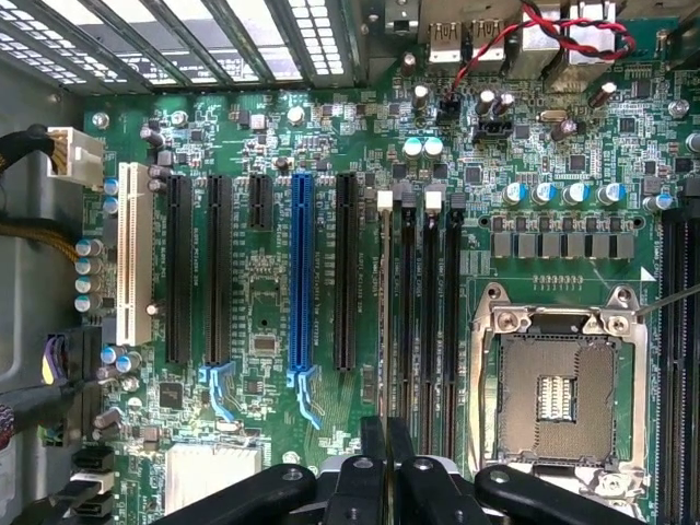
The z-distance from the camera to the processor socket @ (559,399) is 193 mm.
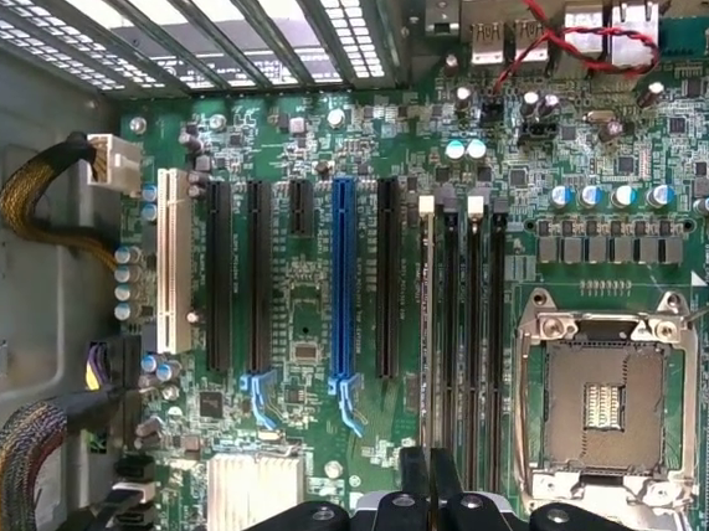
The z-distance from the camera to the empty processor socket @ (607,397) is 214 mm.
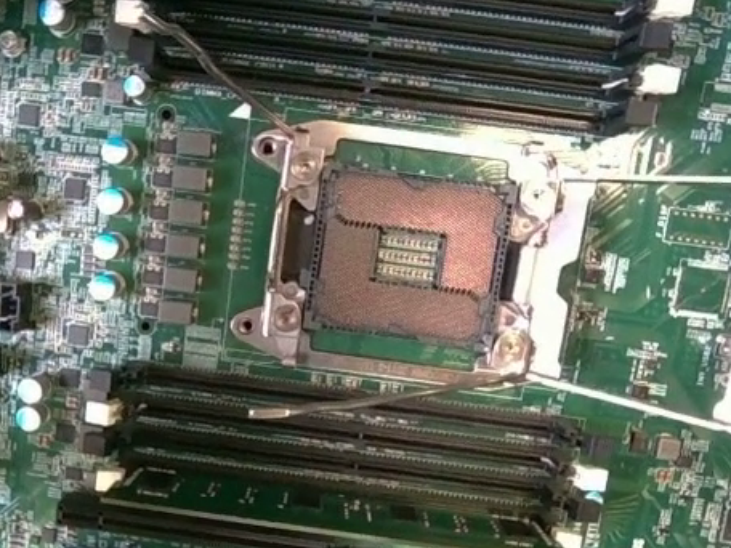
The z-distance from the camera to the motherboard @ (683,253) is 195 mm.
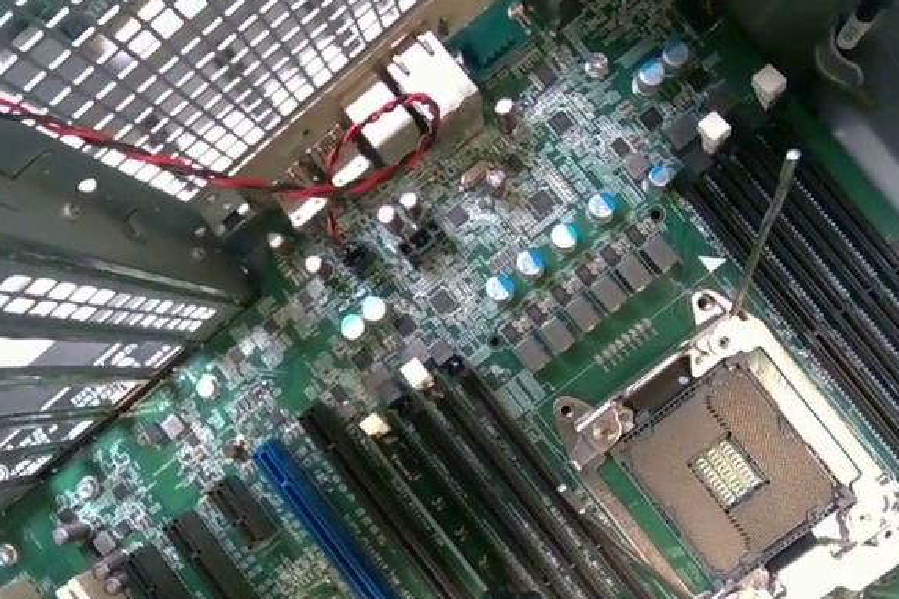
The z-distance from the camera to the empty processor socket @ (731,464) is 201 mm.
